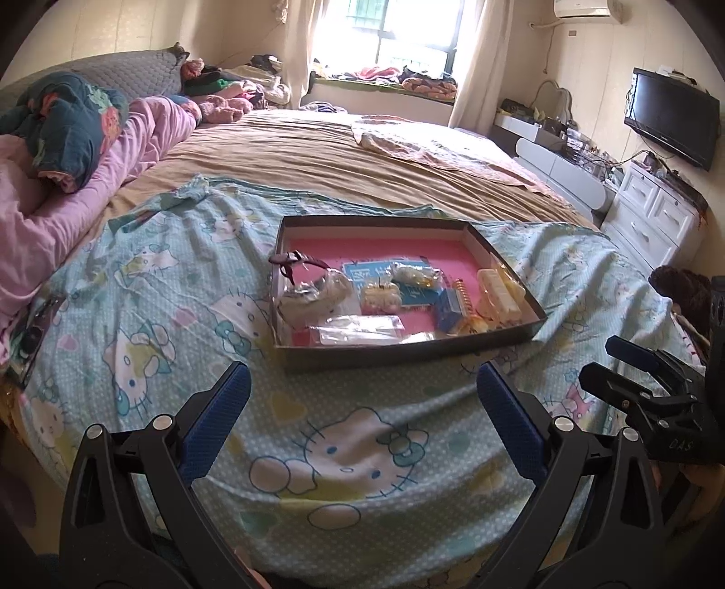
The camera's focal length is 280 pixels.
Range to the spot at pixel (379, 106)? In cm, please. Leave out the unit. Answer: 238.8
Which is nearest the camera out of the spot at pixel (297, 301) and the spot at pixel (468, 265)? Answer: spot at pixel (297, 301)
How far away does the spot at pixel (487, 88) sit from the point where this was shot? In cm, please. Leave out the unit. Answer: 205.5
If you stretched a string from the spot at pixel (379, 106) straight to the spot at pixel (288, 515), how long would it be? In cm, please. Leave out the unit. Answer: 301.9
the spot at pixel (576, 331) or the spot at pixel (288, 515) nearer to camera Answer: spot at pixel (288, 515)
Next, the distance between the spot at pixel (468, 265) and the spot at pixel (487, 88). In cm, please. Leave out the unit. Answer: 280.5
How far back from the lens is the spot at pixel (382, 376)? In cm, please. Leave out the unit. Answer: 24.7
